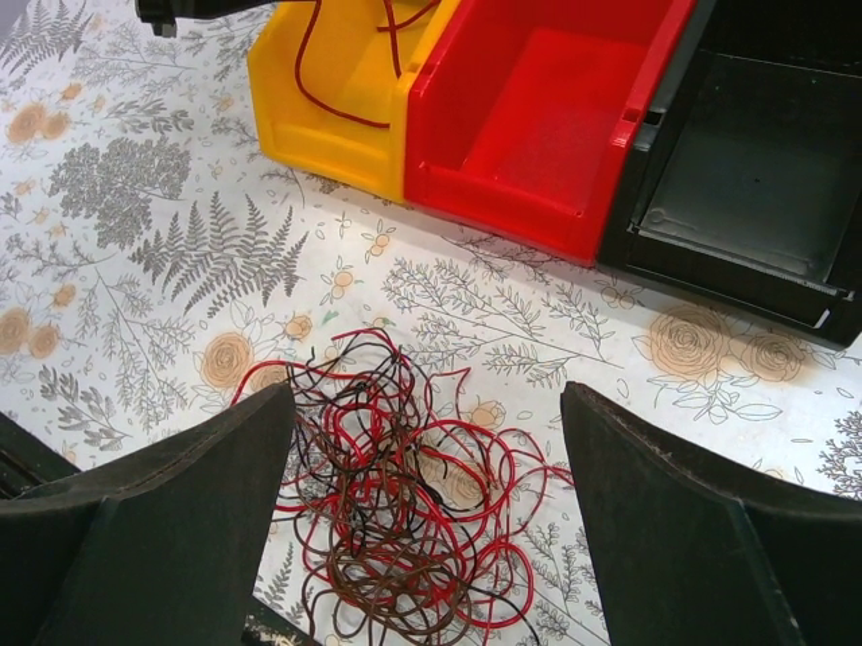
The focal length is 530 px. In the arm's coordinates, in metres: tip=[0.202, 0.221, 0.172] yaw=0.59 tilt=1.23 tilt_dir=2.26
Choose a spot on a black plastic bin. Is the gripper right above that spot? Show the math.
Black plastic bin: pixel (737, 209)
Going straight down, the gripper lands at: (510, 454)
Gap right in the image: about 0.134 m
Gap up in the image: about 0.130 m
Image right, in the arm's axes = (cos(yaw), sin(yaw)) = (cos(0.59), sin(0.59)) = (0.831, 0.556)
Image up, in the arm's axes = (-sin(yaw), cos(yaw)) = (-0.556, 0.831)
Move = gap right * image right + gap up * image up = 0.134 * (0.831, 0.556) + 0.130 * (-0.556, 0.831) = (0.039, 0.183) m
New position = tip + move = (0.202, 0.221) + (0.039, 0.183) = (0.241, 0.404) m
Distance to move = sqrt(0.039^2 + 0.183^2) = 0.187 m
Lined up (within 0.02 m)? 0.187 >= 0.02, so no
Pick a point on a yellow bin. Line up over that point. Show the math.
Yellow bin: pixel (348, 67)
Going straight down, the gripper lands at: (510, 454)
Gap right in the image: about -0.105 m
Gap up in the image: about 0.284 m
Image right, in the arm's axes = (cos(yaw), sin(yaw)) = (cos(0.59), sin(0.59)) = (0.831, 0.556)
Image up, in the arm's axes = (-sin(yaw), cos(yaw)) = (-0.556, 0.831)
Move = gap right * image right + gap up * image up = -0.105 * (0.831, 0.556) + 0.284 * (-0.556, 0.831) = (-0.245, 0.178) m
New position = tip + move = (0.202, 0.221) + (-0.245, 0.178) = (-0.043, 0.399) m
Distance to move = sqrt((-0.245)^2 + 0.178^2) = 0.303 m
Already lined up (within 0.02 m)? 0.303 >= 0.02, so no
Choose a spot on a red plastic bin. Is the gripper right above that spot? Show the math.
Red plastic bin: pixel (531, 94)
Going straight down, the gripper lands at: (510, 454)
Gap right in the image: about 0.027 m
Gap up in the image: about 0.236 m
Image right, in the arm's axes = (cos(yaw), sin(yaw)) = (cos(0.59), sin(0.59)) = (0.831, 0.556)
Image up, in the arm's axes = (-sin(yaw), cos(yaw)) = (-0.556, 0.831)
Move = gap right * image right + gap up * image up = 0.027 * (0.831, 0.556) + 0.236 * (-0.556, 0.831) = (-0.109, 0.211) m
New position = tip + move = (0.202, 0.221) + (-0.109, 0.211) = (0.093, 0.432) m
Distance to move = sqrt((-0.109)^2 + 0.211^2) = 0.237 m
Lined up (within 0.02 m)? 0.237 >= 0.02, so no
